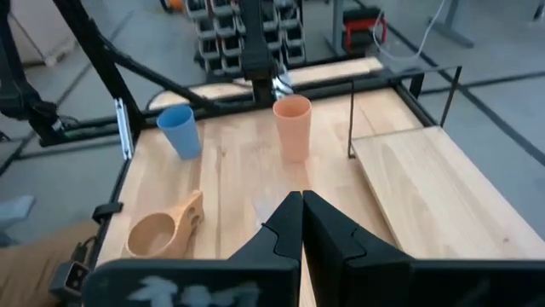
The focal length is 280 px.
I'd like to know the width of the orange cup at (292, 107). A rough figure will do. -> 6 cm
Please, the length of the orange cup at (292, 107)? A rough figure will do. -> 14 cm
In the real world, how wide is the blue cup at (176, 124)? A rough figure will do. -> 7 cm
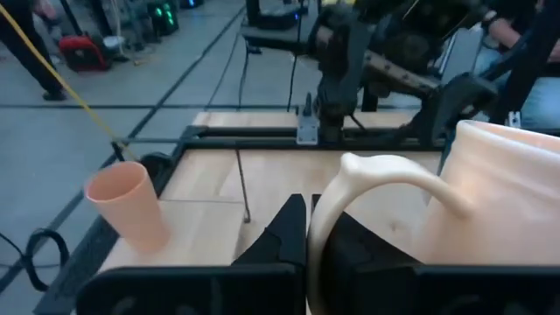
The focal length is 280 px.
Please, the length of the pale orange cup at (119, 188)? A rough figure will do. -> 14 cm
